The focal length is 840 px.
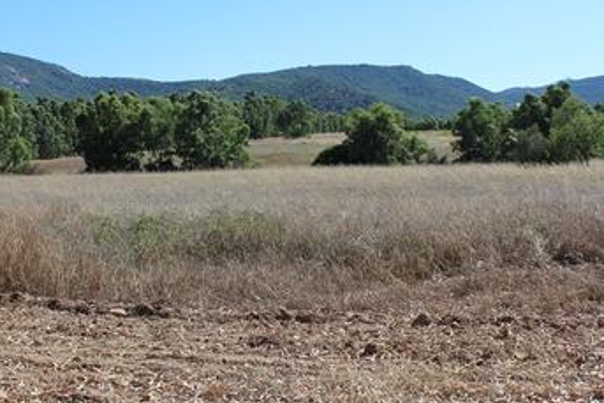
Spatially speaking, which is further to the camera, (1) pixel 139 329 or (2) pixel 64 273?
(2) pixel 64 273

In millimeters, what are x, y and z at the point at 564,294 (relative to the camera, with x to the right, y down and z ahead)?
(2496, 893, 8444)

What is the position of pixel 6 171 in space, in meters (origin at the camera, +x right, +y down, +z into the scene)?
(-22.97, -2.31, 63.55)

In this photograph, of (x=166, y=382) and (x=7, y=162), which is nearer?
(x=166, y=382)

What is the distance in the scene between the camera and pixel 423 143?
75.1m

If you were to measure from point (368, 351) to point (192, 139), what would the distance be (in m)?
65.0

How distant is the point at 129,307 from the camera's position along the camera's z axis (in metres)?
8.30

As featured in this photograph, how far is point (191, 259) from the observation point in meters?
10.2

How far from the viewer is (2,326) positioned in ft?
24.4

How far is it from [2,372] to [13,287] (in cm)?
378

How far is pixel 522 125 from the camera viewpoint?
70.8 meters

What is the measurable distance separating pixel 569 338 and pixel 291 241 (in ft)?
14.1

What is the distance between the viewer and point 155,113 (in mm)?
70494

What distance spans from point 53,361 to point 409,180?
82.8 ft

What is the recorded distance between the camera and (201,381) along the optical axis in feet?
18.7

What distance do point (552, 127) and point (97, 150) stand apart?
3569 cm

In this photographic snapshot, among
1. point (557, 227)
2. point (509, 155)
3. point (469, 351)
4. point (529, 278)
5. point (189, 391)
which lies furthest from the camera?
point (509, 155)

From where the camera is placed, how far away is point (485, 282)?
9083 millimetres

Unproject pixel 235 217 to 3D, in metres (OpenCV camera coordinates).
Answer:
(-0.94, 0.22, 11.81)

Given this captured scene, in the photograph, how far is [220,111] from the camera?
7235 centimetres

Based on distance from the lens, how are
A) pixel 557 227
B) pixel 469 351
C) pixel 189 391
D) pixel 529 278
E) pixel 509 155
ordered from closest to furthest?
pixel 189 391 < pixel 469 351 < pixel 529 278 < pixel 557 227 < pixel 509 155

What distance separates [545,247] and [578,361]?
4.18 metres

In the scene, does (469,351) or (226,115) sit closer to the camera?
(469,351)
